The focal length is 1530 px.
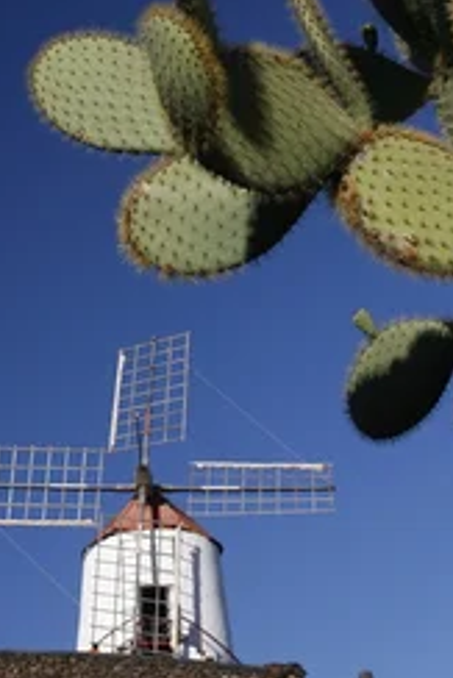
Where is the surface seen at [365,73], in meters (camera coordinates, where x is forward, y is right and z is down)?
(4.88, 0.45, -0.85)

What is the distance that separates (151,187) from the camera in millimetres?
4887

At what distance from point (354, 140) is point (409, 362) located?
1.24 meters

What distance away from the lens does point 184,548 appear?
2774cm

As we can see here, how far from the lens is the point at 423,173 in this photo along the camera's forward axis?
425 centimetres

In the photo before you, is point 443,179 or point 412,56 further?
point 412,56

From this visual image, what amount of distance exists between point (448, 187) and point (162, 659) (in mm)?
17862

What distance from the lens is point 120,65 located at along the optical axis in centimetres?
488

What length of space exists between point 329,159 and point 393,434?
1482 mm

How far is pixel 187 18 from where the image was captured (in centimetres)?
404

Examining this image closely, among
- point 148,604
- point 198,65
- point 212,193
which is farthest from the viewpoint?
point 148,604

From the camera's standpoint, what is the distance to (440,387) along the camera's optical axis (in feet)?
17.7

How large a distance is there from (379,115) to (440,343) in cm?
97

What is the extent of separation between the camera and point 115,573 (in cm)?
2732

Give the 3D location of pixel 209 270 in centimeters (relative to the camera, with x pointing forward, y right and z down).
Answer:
(483, -5, -21)

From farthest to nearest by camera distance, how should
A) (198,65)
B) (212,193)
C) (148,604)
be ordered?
(148,604), (212,193), (198,65)

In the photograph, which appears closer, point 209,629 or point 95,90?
point 95,90

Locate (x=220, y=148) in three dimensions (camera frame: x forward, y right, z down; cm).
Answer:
(411, -2, -51)

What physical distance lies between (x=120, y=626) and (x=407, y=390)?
71.9ft

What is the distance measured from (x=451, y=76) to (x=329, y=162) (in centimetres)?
80

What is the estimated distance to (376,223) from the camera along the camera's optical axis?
421cm

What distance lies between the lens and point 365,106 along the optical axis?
4517 millimetres

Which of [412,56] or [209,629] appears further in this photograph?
[209,629]
